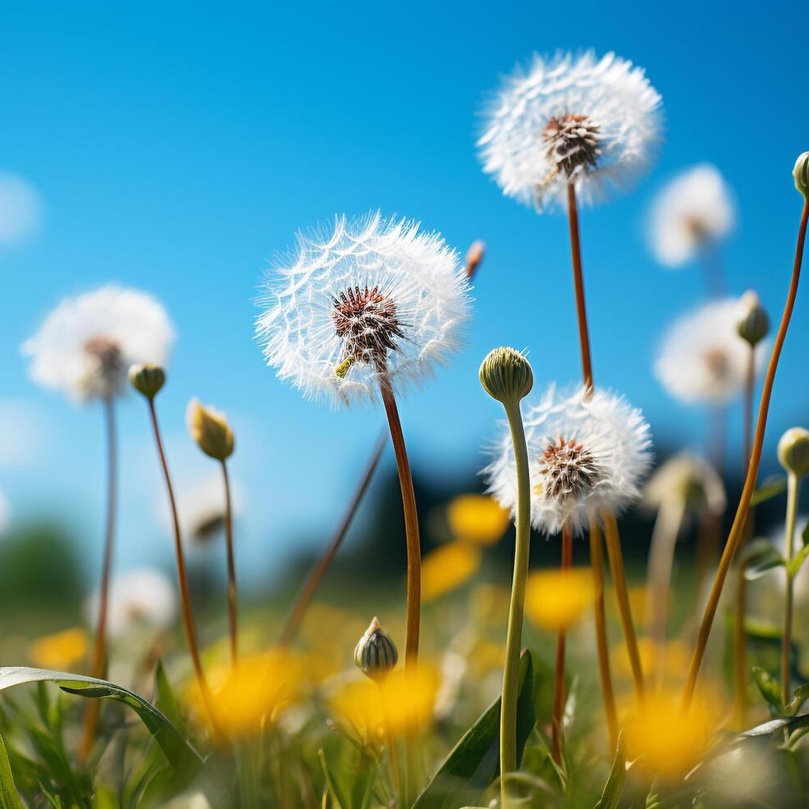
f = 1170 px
[request] How far away does the dandelion seed at pixel 570,130 sit from the point where this was shot? Tell me briefly.
[reply] 30.9 cm from the camera.
[request] What depth does the camera see the yellow flower at pixel 389,702 at? Answer in a sentence.
[reply] That's 25.5 cm.
[request] Report the depth value at the green leaf at pixel 86,688. Answer in a sentence.
[reply] It's about 24.9 cm away.
[request] Is the long slender stem at pixel 750,476 less than 10 cm from the camera?
[reply] No
[request] Along the viewing direction, how far away is the dandelion seed head at pixel 362,309? Tell me briefly.
[reply] Close to 26.0 cm.
